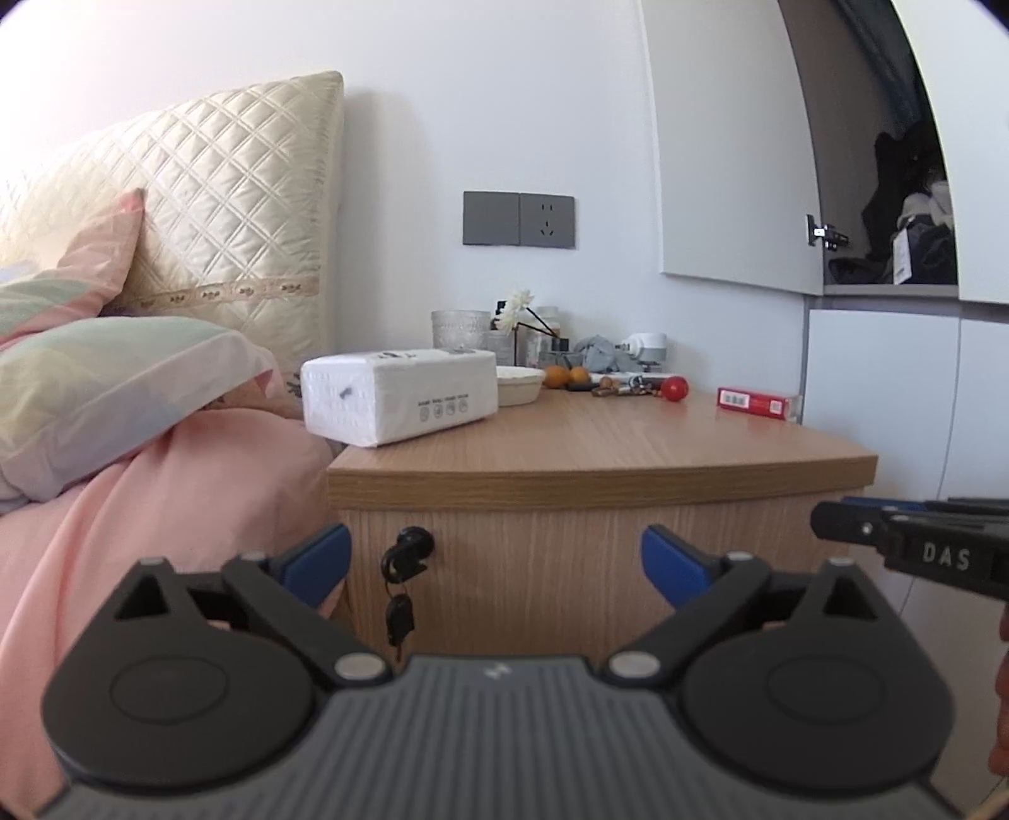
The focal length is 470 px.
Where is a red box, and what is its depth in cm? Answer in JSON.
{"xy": [757, 402], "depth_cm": 42.5}
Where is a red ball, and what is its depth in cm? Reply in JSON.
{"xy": [675, 388], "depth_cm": 49.5}
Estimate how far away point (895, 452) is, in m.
0.52
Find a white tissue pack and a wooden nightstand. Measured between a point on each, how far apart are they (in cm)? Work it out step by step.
White tissue pack: at (398, 395), depth: about 29.9 cm
Wooden nightstand: at (568, 442), depth: about 32.3 cm
Difference in the image plane: about 11.8 cm
Depth difference = 32.3 - 29.9 = 2.4 cm
Straight-line distance = sqrt(difference in the image plane^2 + depth difference^2) = sqrt(11.8^2 + 2.4^2) = 12.0 cm
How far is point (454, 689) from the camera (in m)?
0.06
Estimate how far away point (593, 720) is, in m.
0.05
